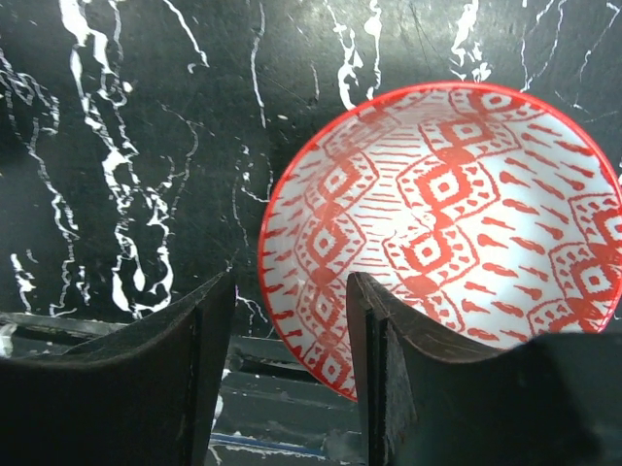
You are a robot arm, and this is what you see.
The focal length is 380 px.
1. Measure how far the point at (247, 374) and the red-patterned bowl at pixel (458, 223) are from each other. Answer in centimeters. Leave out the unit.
16.9
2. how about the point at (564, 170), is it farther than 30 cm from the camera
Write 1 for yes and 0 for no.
0
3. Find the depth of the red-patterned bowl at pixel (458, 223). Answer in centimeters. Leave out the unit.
15.9
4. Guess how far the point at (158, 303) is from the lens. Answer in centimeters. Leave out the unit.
23.7
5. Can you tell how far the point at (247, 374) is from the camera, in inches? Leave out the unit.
9.9
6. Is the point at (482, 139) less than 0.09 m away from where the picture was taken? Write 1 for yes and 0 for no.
0
